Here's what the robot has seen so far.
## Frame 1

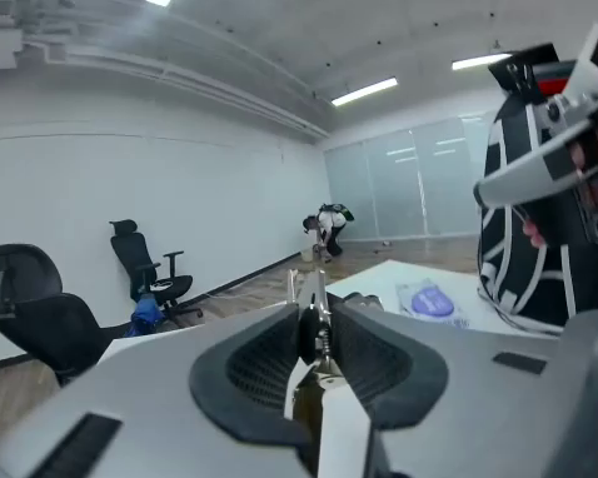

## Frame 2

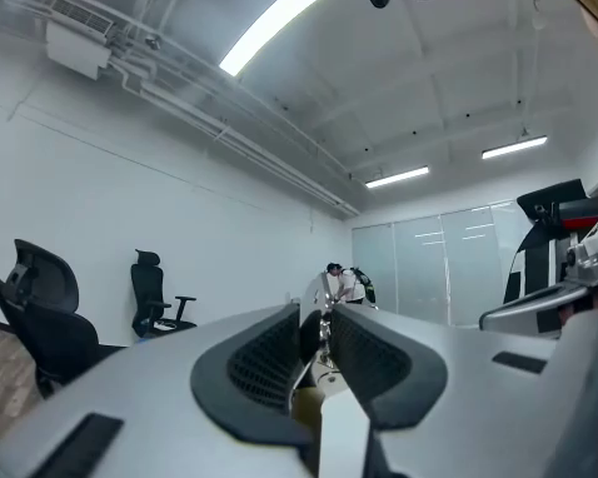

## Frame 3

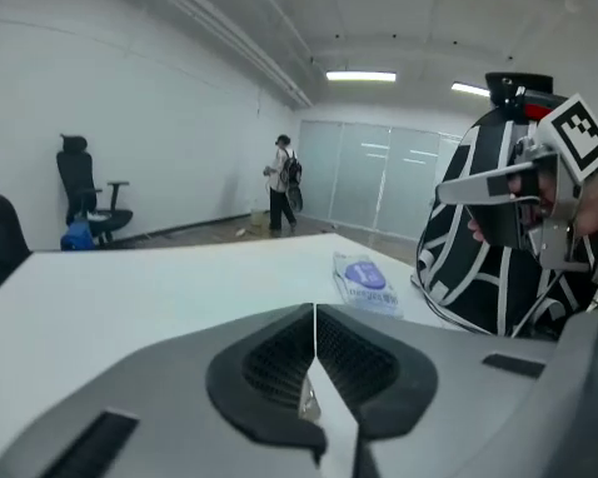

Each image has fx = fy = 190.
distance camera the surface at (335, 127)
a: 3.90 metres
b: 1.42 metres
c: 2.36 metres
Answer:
a
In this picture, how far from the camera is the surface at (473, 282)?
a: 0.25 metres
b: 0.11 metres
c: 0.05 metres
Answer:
a
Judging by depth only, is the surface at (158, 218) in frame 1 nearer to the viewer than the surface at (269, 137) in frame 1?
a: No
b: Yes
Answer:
b
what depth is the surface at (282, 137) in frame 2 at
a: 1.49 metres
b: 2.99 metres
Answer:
b
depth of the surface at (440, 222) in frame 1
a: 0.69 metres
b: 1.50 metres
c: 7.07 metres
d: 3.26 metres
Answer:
d
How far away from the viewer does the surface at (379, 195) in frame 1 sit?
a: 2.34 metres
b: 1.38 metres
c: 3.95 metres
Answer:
c
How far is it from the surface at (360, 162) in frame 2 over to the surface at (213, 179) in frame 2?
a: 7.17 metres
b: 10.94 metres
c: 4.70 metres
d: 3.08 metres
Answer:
d
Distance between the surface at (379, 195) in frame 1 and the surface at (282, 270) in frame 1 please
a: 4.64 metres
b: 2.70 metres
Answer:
b
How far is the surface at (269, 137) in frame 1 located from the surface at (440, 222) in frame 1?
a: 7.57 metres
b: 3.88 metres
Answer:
b
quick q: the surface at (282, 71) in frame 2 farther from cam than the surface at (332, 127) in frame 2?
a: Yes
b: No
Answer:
b
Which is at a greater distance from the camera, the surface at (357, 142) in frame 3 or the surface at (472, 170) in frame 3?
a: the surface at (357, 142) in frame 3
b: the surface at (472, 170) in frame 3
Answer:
a
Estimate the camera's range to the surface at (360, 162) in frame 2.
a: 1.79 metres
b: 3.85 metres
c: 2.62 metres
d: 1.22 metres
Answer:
b
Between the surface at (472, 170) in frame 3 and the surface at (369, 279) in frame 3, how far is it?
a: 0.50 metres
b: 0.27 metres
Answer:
b
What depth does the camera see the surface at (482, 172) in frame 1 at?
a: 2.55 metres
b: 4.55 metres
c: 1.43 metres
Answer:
a
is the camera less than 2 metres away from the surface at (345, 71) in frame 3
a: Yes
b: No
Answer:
b
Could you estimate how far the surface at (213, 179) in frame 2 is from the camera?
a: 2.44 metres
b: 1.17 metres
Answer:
a
